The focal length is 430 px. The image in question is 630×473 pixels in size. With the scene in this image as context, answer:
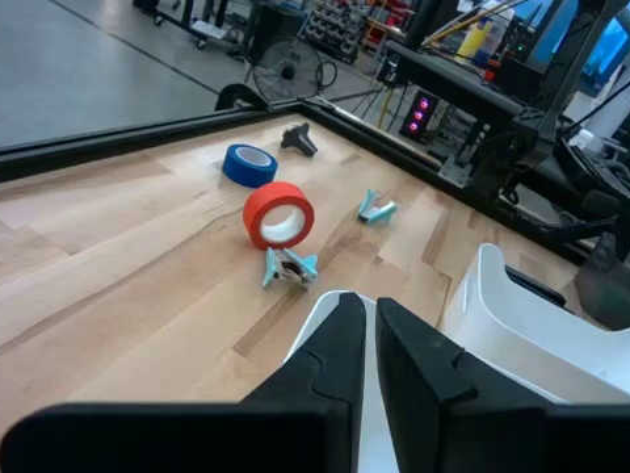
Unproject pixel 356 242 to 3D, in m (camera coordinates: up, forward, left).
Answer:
(-0.007, 0.470, -0.046)

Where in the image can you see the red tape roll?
(278, 214)

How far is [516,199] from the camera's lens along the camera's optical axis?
0.76m

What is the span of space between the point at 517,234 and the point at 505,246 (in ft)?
0.29

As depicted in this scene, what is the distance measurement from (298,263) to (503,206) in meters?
0.51

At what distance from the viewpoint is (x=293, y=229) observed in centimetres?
40.7

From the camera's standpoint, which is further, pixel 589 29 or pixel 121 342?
pixel 589 29

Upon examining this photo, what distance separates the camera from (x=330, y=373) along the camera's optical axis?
0.216ft

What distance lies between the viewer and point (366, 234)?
0.49 meters

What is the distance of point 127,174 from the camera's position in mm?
400

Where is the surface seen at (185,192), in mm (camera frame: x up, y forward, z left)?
(42, 409, 122)

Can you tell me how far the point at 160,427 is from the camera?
0.04 m

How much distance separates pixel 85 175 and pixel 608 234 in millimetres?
693

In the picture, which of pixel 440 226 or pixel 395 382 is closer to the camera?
pixel 395 382

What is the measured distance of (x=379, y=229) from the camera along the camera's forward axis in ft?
1.70

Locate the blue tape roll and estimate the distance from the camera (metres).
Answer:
[251,163], 0.477 metres

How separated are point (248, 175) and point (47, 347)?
280mm

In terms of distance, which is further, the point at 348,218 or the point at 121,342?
the point at 348,218

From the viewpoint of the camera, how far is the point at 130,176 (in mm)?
400
